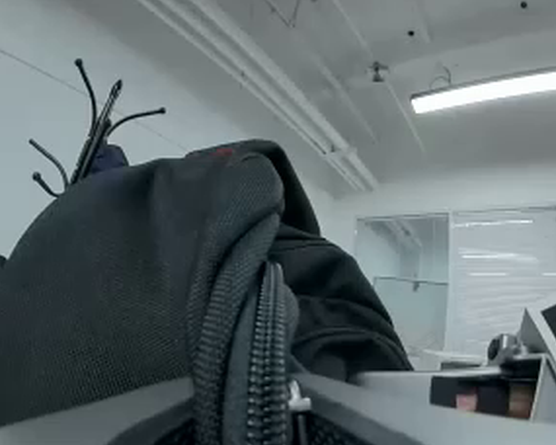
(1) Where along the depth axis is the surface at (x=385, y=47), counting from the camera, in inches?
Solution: around 106.1 inches
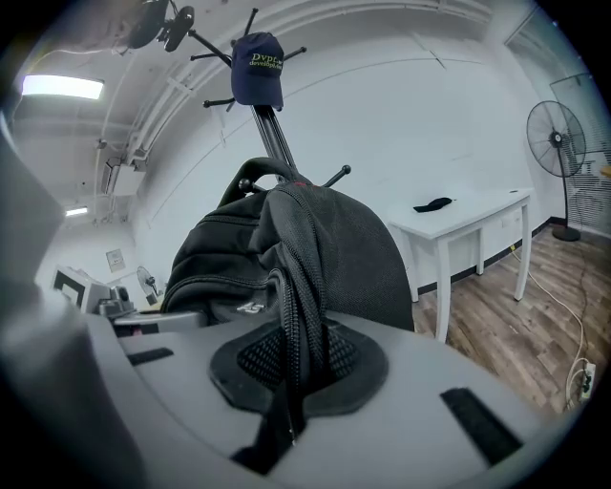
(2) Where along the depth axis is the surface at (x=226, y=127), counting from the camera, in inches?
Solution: around 48.5 inches
